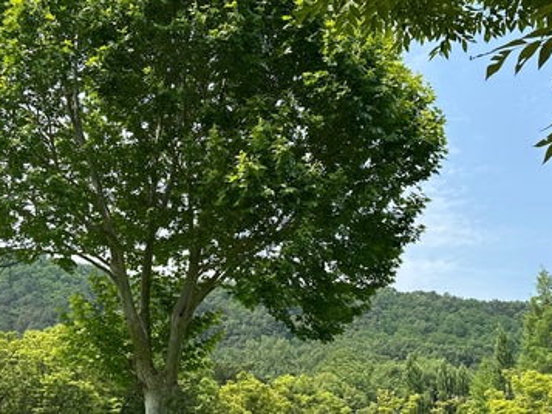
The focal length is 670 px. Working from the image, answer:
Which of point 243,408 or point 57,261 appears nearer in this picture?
point 57,261

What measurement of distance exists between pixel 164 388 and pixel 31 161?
11.1 feet

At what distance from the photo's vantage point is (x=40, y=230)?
25.2 feet

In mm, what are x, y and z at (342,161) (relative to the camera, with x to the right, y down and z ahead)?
(828, -574, 8576)

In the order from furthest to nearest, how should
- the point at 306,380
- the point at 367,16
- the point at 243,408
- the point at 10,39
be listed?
the point at 306,380 → the point at 243,408 → the point at 10,39 → the point at 367,16

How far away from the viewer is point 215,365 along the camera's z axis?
1707 inches

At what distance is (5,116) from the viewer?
7.41m

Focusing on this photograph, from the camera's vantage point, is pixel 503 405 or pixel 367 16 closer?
pixel 367 16

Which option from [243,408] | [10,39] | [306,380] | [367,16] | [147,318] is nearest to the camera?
[367,16]

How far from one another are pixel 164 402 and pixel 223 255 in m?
2.04

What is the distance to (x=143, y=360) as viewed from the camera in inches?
344

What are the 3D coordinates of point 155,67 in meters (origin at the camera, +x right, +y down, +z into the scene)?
(-1.44, -1.66, 7.92)

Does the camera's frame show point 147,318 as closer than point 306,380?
Yes

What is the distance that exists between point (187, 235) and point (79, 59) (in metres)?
2.51

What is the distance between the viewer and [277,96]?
840 centimetres

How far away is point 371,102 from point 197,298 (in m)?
3.50

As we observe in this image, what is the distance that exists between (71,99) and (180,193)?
1781 mm

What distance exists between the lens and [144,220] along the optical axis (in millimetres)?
8589

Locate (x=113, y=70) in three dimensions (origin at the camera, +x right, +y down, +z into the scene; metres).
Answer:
(-1.85, -1.56, 7.56)

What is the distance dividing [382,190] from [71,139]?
12.9ft

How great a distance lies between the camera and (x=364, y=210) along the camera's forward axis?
28.1ft

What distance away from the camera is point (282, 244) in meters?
7.98

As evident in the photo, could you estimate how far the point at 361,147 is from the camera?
8.44m
